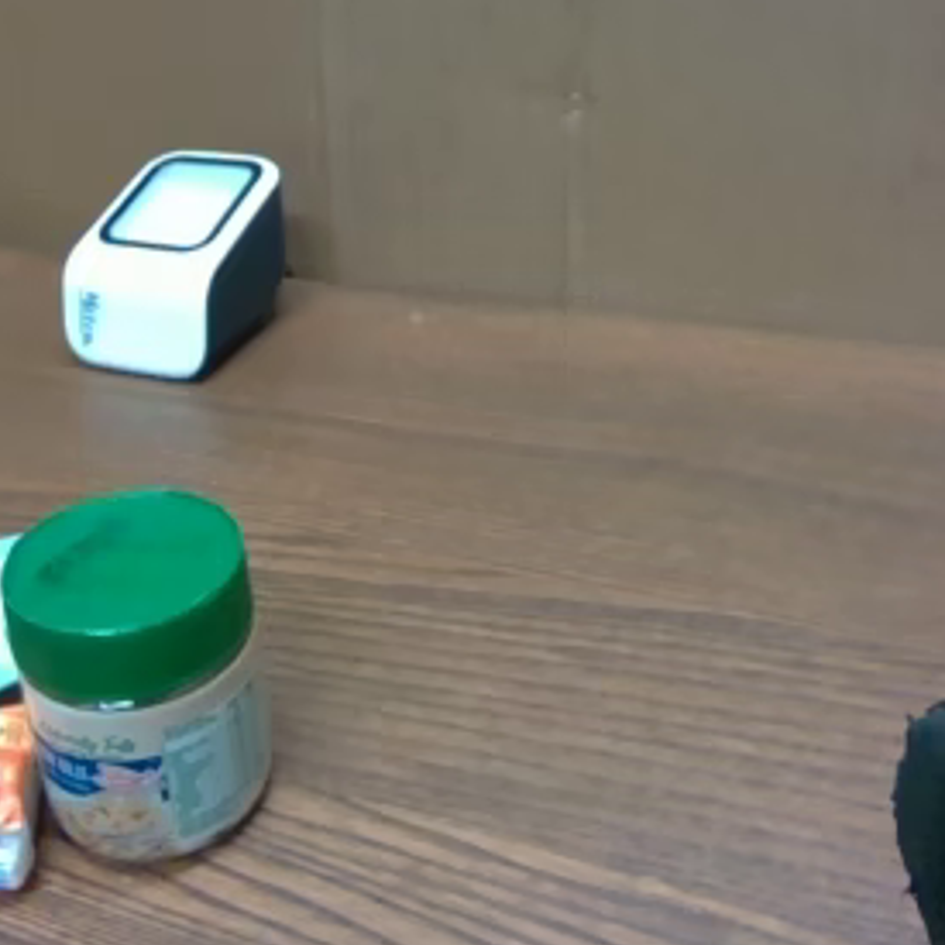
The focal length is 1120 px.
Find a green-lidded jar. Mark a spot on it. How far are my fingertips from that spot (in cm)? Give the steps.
Where the fingertips would meet: pixel (369, 758), depth: about 9.5 cm
Green-lidded jar: pixel (125, 579), depth: about 29.3 cm
Forward = object depth - fingertip depth = 29.3 - 9.5 = 19.8 cm
Right of the fingertips: about -6.5 cm
Down from the fingertips: about 2.6 cm
Straight-line distance = sqrt(forward^2 + right^2 + down^2) = sqrt(19.8^2 + (-6.5)^2 + 2.6^2) = 21.0 cm
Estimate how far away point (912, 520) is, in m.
0.44
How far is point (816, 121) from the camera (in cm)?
55.9
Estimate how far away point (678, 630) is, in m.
0.39
